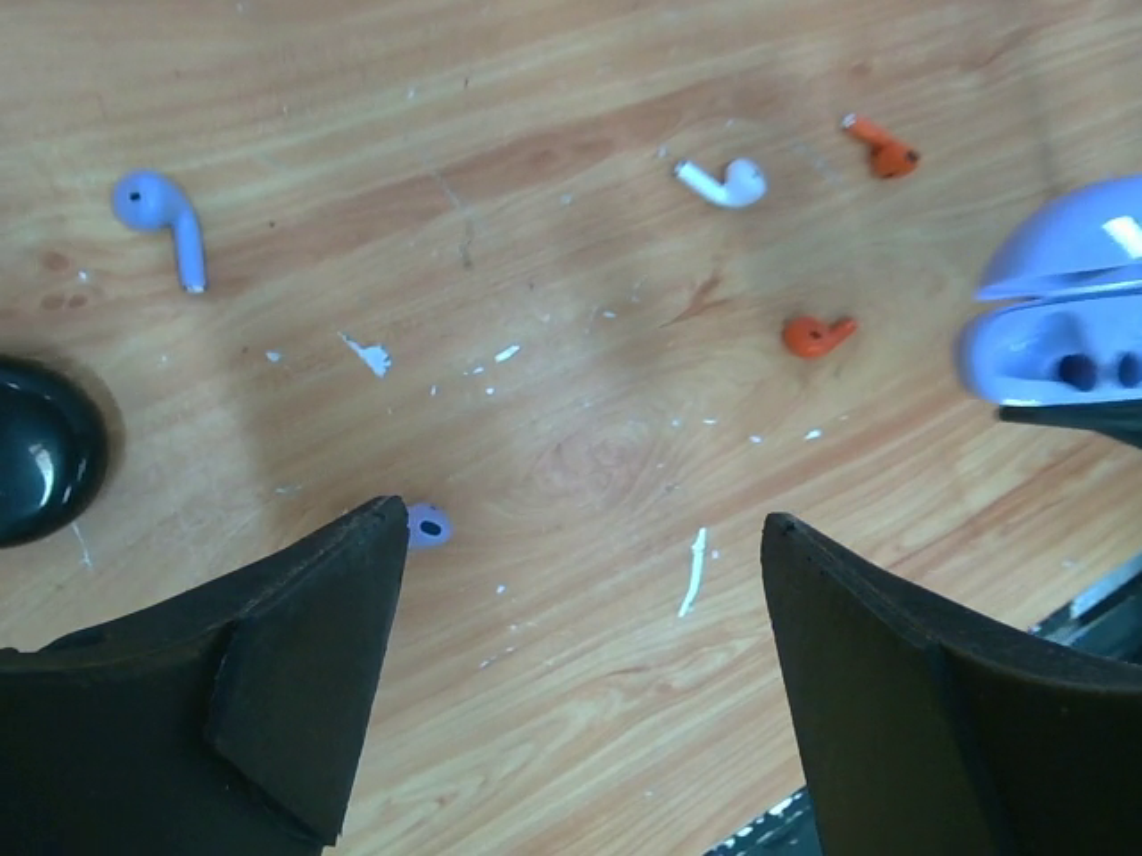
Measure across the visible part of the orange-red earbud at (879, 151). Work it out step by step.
True size ≈ 3.1 cm
Edge pixels: (842, 127), (911, 172)
Apparent size = √((911 - 842)² + (172 - 127)²) = 82 px
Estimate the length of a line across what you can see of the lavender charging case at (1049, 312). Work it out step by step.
True size ≈ 3.8 cm
Edge pixels: (1049, 204), (1049, 403)
Apparent size = 403 - 204 = 199 px
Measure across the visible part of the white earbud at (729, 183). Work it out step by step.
True size ≈ 2.8 cm
Edge pixels: (686, 185), (766, 182)
Apparent size = √((766 - 686)² + (185 - 182)²) = 80 px
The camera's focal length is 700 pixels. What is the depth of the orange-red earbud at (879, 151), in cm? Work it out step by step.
Depth = focal length · true size / apparent size = 700 · 3.1 / 82 = 26.5 cm
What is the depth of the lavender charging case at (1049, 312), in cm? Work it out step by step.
Depth = focal length · true size / apparent size = 700 · 3.8 / 199 = 13.4 cm
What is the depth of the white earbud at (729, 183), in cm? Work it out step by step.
Depth = focal length · true size / apparent size = 700 · 2.8 / 80 = 24.5 cm
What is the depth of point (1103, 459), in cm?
33.2
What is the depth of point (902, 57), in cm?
27.0
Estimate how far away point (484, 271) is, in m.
0.223
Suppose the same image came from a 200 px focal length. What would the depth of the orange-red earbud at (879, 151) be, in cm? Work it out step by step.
Depth = focal length · true size / apparent size = 200 · 3.1 / 82 = 7.6 cm
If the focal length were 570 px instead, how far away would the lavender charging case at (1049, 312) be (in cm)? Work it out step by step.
Depth = focal length · true size / apparent size = 570 · 3.8 / 199 = 10.9 cm
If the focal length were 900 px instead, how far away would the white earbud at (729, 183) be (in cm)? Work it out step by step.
Depth = focal length · true size / apparent size = 900 · 2.8 / 80 = 31.5 cm
